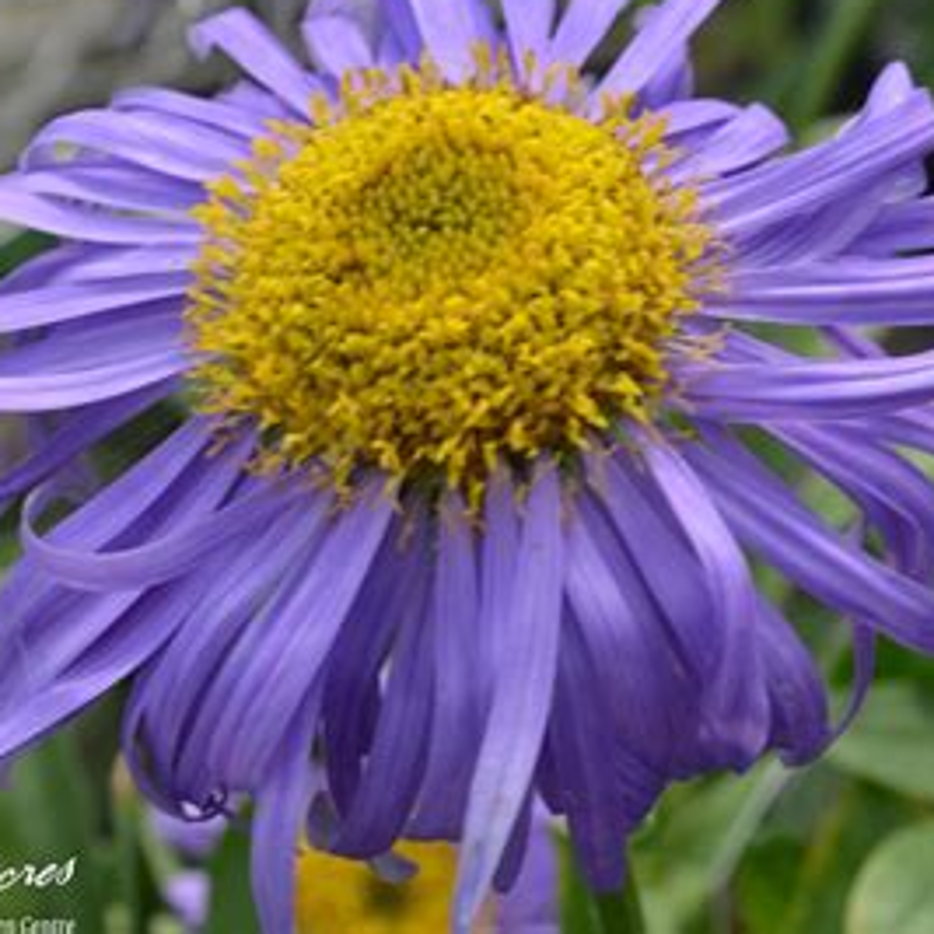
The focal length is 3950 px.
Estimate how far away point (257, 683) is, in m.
0.13
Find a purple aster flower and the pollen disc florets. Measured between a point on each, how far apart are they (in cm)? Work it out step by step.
Purple aster flower: pixel (379, 886), depth ≈ 16.0 cm
Pollen disc florets: pixel (442, 278), depth ≈ 13.7 cm
Difference in the image plane ≈ 2.4 cm
Depth difference = 16.0 - 13.7 = 2.3 cm
Straight-line distance = √(difference in the image plane² + depth difference²) = √(2.4² + 2.3²) = 3.3 cm
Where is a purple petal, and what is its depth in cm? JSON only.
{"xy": [519, 676], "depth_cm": 12.6}
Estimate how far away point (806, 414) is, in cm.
13.0
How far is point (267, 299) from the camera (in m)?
0.14
